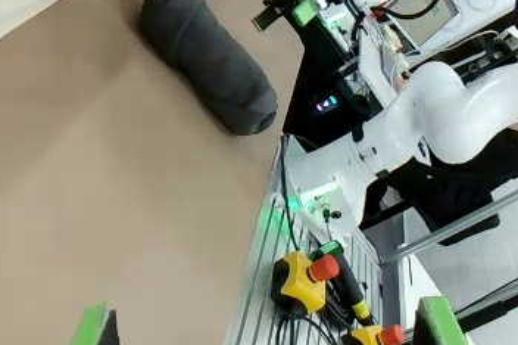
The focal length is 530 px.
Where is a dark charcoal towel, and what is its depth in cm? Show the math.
Position in the image: (180, 27)
Endpoints: (189, 79), (232, 39)
Size in pixels = sqrt((232 - 189)^2 + (79 - 39)^2) = 59 px
True size ≈ 6.9 cm
Depth = focal length * true size / size in pixels = 530 * 6.9 / 59 = 62.0 cm
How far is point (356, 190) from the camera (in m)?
1.06
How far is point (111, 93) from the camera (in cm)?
50.4
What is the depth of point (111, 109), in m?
0.49
